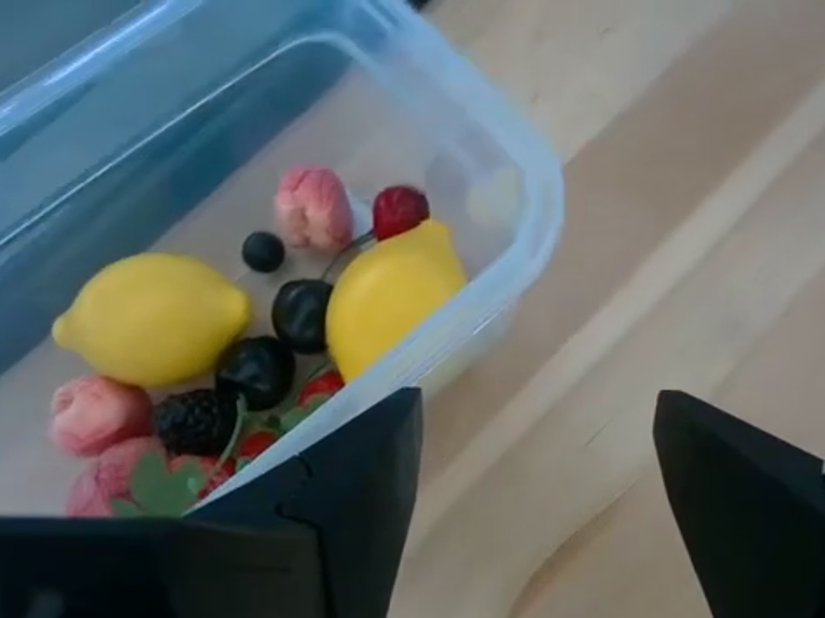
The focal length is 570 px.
Mirror this picture across its vertical midline: is the tupperware now right or left of centre?
1. left
2. right
2.
Which side of the red berry seen at (401,209) is the inner side, facing the tupperware, in the image, right or left?
1. left
2. right
1.
Sweeping upward from the bottom border of the picture, would the dark berry seen at (192,415) be reached before the red berry seen at (401,209)?
1. no
2. yes
2.
Setting something down next to the dark berry seen at (192,415) but not between the red berry seen at (401,209) and the dark berry seen at (192,415), which side of the dark berry seen at (192,415) should it go, right or left?
1. left
2. right
1.
If you crop this photo from the bottom edge upward, is the dark berry seen at (192,415) the last of the two to be cut away, compared with the tupperware?
1. no
2. yes
1.
Should someone behind the camera, looking the same way, grab the dark berry seen at (192,415) with their left or right hand to avoid reaching across their body?
1. left
2. right
1.
